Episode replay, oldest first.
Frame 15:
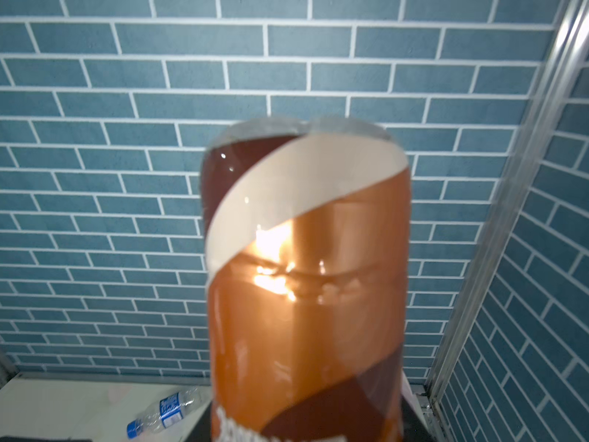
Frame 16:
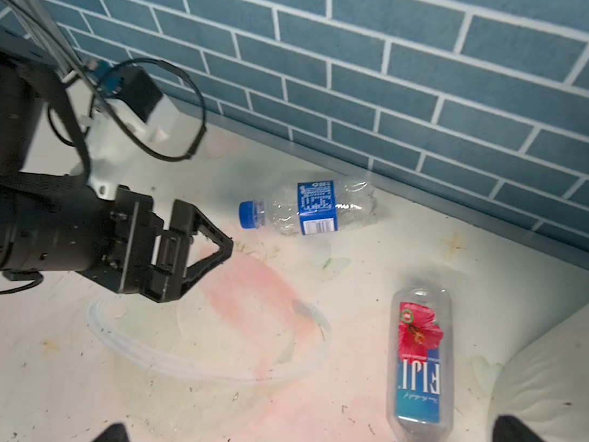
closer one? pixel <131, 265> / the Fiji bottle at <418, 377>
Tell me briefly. Should be pixel <131, 265>.
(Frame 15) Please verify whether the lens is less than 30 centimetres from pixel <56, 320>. Nope.
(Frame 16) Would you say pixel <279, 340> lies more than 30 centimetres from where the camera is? Yep.
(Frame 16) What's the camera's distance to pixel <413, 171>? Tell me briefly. It's roughly 47.4 centimetres from the lens.
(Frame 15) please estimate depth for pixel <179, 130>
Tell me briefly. About 43.1 centimetres from the camera.
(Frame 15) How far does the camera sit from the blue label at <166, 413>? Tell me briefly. The blue label at <166, 413> sits about 56.6 centimetres away.
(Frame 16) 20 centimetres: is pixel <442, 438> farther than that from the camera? Yep.
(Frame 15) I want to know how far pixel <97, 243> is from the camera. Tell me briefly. It's 54.1 centimetres away.
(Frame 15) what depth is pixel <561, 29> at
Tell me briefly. 34.3 centimetres.
